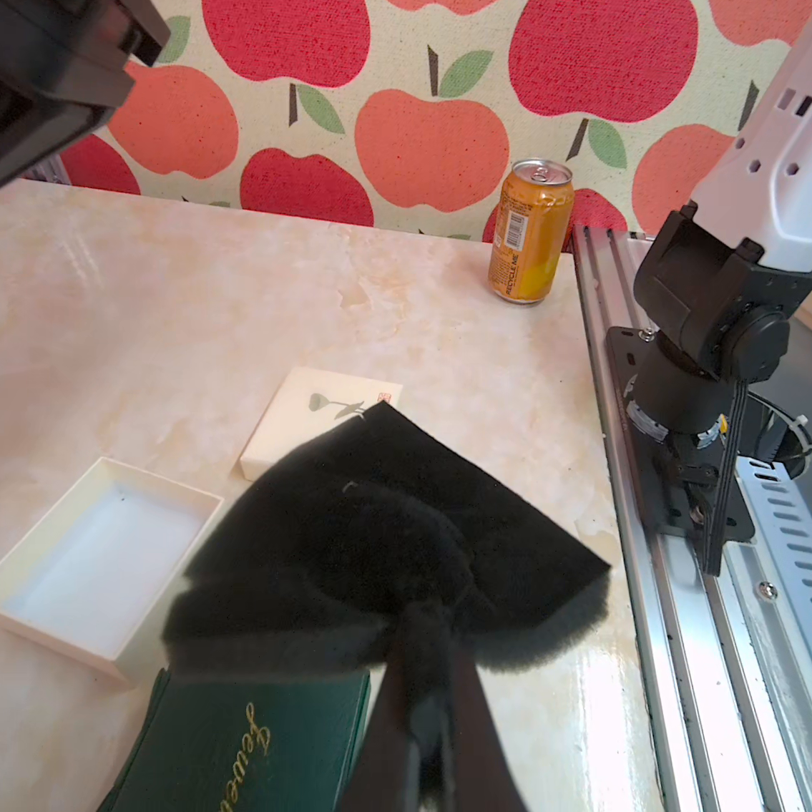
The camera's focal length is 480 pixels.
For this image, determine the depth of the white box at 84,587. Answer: The camera is 26.6 cm from the white box at 84,587.
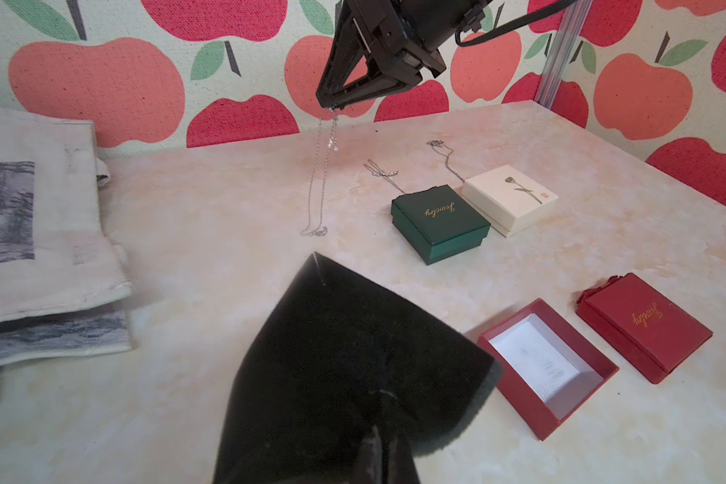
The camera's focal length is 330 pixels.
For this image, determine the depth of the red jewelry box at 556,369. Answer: The camera is 29.6 cm from the red jewelry box at 556,369.
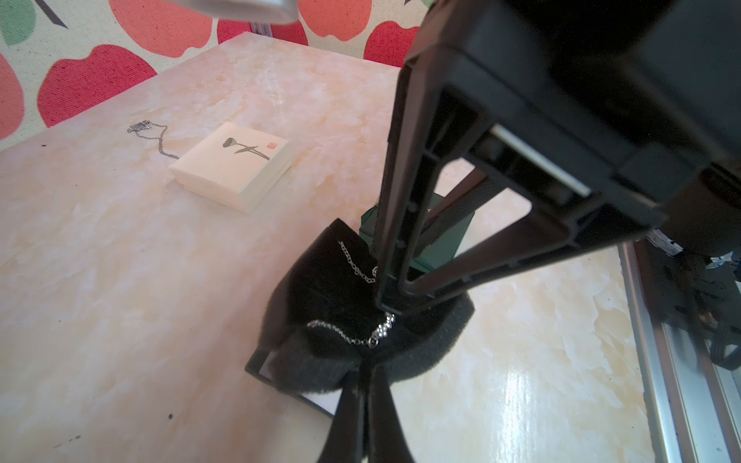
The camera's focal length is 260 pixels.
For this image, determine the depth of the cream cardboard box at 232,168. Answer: The camera is 26.7 cm from the cream cardboard box at 232,168.
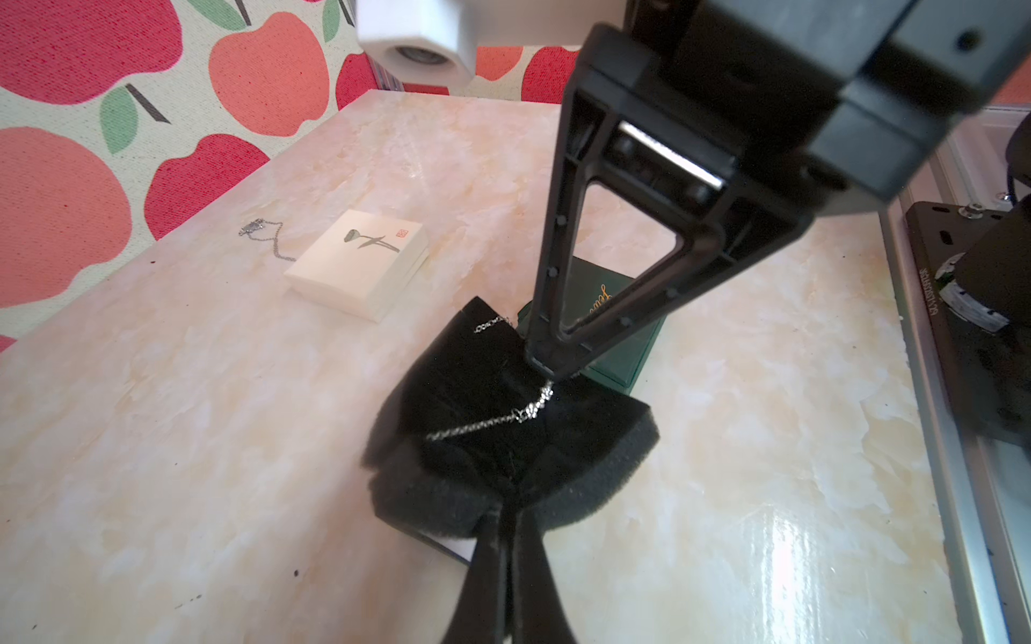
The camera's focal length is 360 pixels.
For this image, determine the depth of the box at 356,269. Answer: The camera is 29.5 cm from the box at 356,269.
